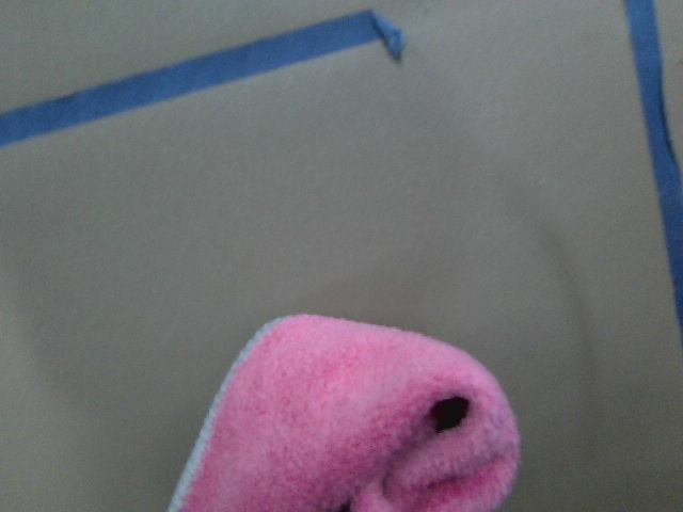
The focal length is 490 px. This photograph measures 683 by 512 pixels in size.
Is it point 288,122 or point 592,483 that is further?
point 592,483

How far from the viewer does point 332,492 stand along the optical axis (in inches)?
5.28

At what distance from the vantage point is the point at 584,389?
183mm

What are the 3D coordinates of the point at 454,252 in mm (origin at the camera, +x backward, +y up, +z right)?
(-173, 1, 39)

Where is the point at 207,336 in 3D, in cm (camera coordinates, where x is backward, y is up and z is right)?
(-17.2, -2.9, -4.7)

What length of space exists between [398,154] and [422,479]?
101 mm

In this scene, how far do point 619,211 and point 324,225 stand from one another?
105 mm

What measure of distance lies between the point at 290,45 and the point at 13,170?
0.100 m

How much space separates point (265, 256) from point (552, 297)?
0.339ft

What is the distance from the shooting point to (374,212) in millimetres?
170

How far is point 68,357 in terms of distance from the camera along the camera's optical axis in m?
0.170

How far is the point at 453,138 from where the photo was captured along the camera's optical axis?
168mm

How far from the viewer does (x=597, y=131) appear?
0.171m

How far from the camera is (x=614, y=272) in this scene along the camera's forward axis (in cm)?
17.8

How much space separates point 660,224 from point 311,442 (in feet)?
0.471

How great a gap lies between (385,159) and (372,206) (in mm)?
16

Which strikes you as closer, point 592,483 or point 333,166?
point 333,166

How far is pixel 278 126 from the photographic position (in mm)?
165

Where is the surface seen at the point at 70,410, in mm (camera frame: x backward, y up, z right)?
(-172, -55, -95)

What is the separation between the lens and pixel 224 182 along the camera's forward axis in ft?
0.544
